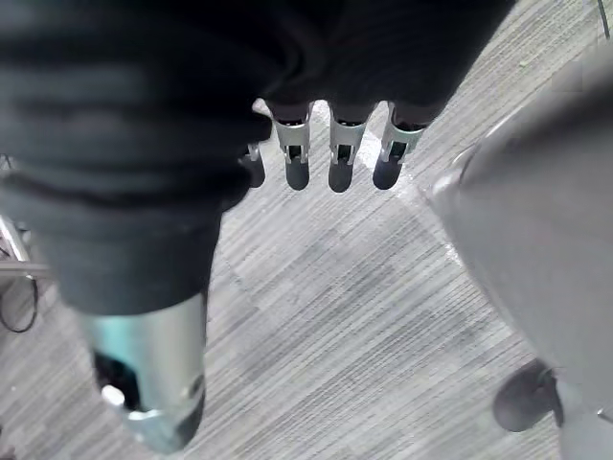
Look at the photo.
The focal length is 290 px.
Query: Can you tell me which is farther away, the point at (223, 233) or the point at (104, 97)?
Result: the point at (223, 233)
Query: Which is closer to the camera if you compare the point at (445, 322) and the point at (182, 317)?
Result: the point at (182, 317)
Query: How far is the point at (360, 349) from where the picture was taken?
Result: about 57.5 cm
